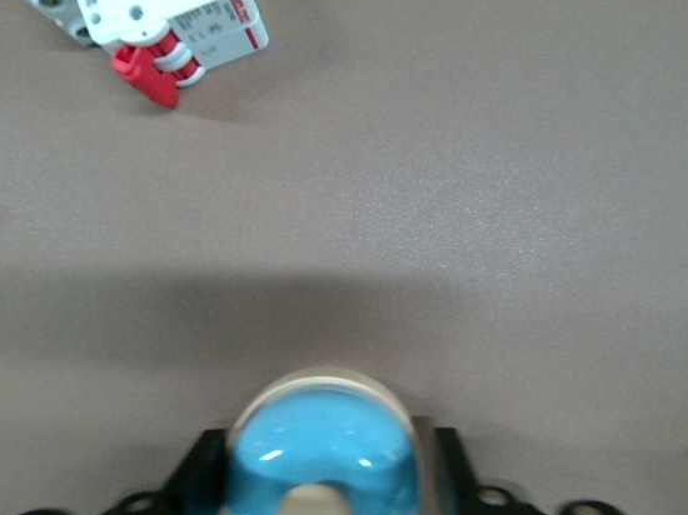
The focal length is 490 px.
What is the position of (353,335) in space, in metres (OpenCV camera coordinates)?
(0.003, 0.026, 0.162)

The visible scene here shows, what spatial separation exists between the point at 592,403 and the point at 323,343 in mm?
93

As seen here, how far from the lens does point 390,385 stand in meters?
0.16

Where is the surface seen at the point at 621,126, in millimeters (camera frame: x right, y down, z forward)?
(93, -44, 160)

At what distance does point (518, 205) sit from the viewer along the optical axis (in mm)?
161

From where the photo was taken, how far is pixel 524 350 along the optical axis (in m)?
0.16

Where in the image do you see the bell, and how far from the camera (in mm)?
(322, 470), 129 mm

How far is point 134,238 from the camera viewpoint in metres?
0.17

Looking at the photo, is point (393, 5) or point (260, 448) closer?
point (260, 448)

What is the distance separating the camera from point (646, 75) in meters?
0.16

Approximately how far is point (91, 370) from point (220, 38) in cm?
11.7

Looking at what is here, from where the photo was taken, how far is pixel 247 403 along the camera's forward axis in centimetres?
16.3

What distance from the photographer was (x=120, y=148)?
167 mm

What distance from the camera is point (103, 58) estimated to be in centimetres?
16.7

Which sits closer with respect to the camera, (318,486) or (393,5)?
(318,486)

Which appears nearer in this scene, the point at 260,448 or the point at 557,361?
the point at 260,448

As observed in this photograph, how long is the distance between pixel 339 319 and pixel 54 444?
0.349ft

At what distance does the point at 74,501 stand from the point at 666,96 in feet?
0.80
